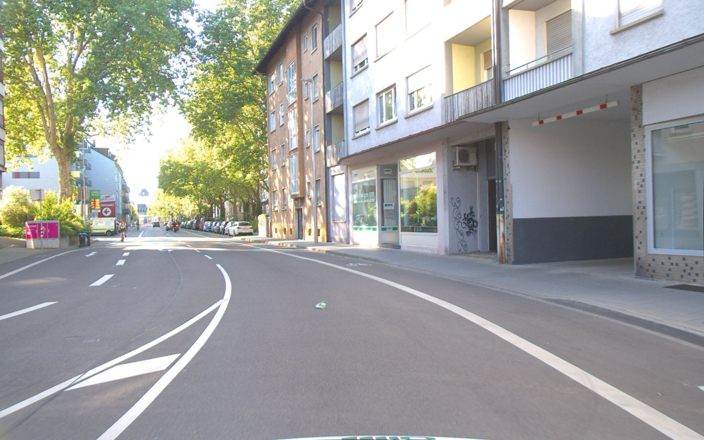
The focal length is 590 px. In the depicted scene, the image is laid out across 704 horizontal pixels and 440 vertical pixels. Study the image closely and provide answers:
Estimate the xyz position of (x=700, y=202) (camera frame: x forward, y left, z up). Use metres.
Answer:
(12.16, -7.05, 0.27)

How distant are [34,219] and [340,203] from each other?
3026 centimetres

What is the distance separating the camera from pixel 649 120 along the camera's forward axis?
11.7m

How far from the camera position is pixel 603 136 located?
17248 mm

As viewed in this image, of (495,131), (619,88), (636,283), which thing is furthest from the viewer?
(495,131)

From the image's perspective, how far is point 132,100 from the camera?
52.5 meters

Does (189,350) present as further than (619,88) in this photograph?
No

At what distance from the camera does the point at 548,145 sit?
54.5 ft

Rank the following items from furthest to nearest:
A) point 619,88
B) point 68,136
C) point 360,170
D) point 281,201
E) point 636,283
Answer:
point 68,136, point 281,201, point 360,170, point 619,88, point 636,283

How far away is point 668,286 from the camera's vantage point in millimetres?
10152

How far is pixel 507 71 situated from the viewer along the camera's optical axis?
649 inches

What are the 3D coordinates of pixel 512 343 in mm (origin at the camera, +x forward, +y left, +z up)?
(6893, -1804, -1410)

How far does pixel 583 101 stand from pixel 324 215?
2003cm

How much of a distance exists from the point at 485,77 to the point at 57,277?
1428 centimetres

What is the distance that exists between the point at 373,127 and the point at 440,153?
21.0 feet

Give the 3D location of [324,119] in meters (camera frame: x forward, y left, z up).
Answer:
(32.22, 1.79, 5.03)

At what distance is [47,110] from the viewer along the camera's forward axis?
175 ft

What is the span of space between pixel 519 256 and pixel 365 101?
13.0 m

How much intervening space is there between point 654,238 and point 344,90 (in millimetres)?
19756

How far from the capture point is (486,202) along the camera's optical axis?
65.1 ft

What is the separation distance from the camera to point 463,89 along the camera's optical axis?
60.2 ft

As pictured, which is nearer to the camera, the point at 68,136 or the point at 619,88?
the point at 619,88

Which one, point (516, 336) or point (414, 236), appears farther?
point (414, 236)
